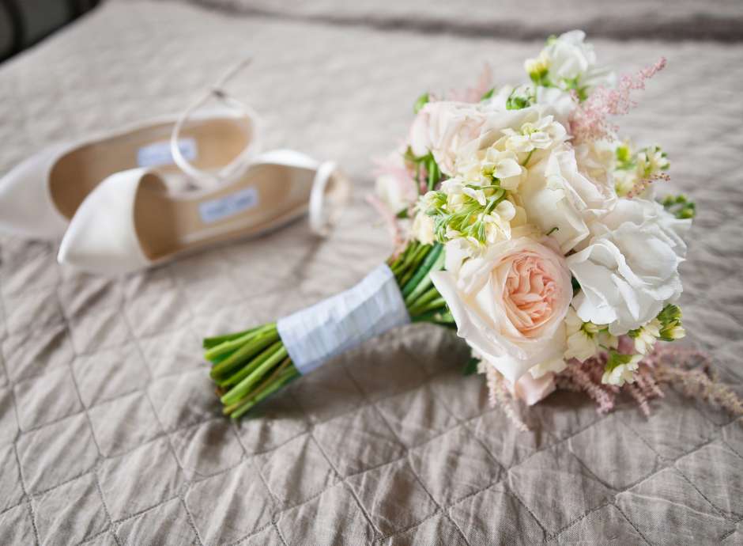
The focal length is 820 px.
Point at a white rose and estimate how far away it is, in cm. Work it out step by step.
Location: (466, 129)
Edge pixels: (409, 140), (556, 113)
Span in pixels = √((556 − 409)² + (140 − 113)²) = 149 px
True span ≈ 9.2 cm
Depth = focal length × true span ÷ span in pixels = 820 × 9.2 ÷ 149 = 50.6 cm
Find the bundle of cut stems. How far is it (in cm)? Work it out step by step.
Location: (270, 358)
Edge pixels: (216, 381), (441, 267)
Span in pixels = √((441 − 216)² + (381 − 267)²) = 252 px
True span ≈ 17.7 cm
Depth = focal length × true span ÷ span in pixels = 820 × 17.7 ÷ 252 = 57.6 cm
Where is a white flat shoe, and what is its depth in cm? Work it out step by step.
Location: (195, 217)
Edge pixels: (62, 240), (345, 181)
Span in pixels = √((345 − 62)² + (240 − 181)²) = 289 px
True span ≈ 25.4 cm
Depth = focal length × true span ÷ span in pixels = 820 × 25.4 ÷ 289 = 72.1 cm
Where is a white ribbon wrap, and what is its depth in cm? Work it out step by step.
Location: (343, 320)
Edge pixels: (286, 350), (398, 291)
Span in pixels = √((398 − 286)² + (350 − 291)²) = 127 px
True span ≈ 8.9 cm
Depth = focal length × true span ÷ span in pixels = 820 × 8.9 ÷ 127 = 57.5 cm
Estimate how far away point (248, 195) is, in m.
0.754
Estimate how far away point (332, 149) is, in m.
0.822
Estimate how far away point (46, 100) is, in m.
0.889
